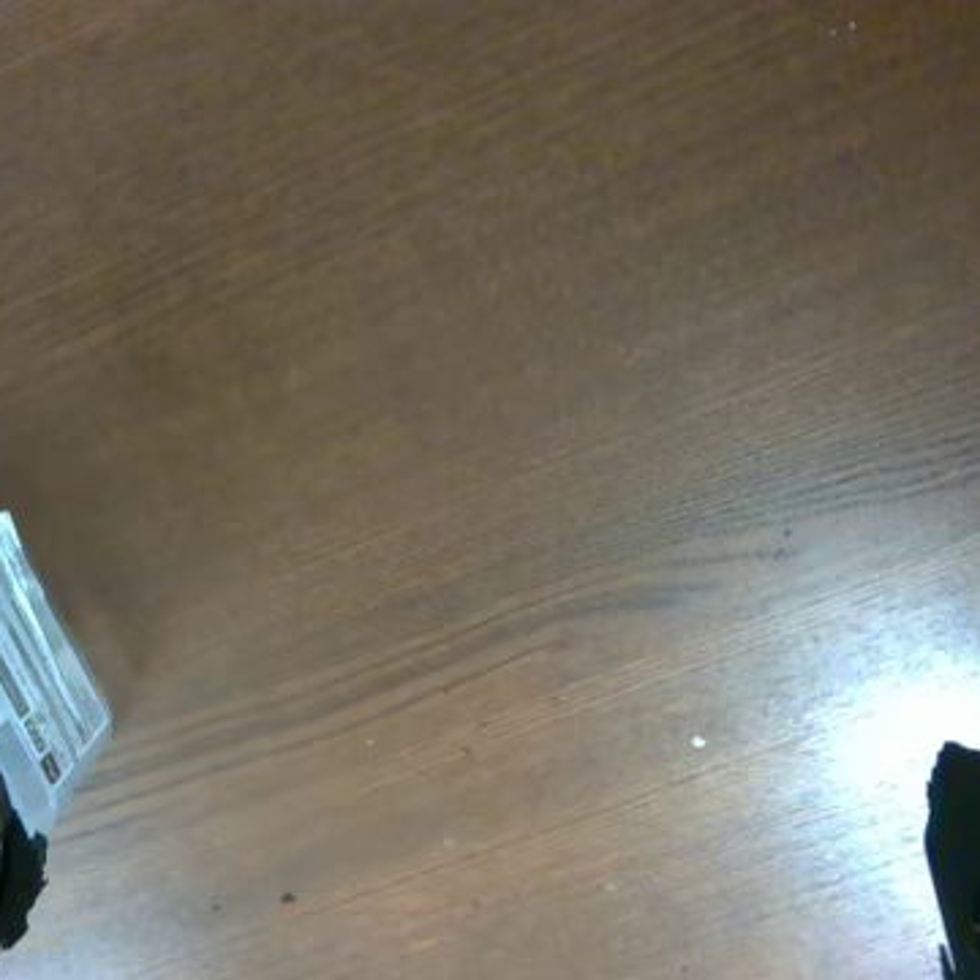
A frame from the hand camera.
<question>how far sideways is the container at pixel 12,641 from the tool tip
[a] left by 148mm
[b] right by 148mm</question>
<answer>[a] left by 148mm</answer>
<question>if the hand moves 79mm straight ahead, does it still fall short of the container at pixel 12,641
[a] Yes
[b] No</question>
<answer>[a] Yes</answer>
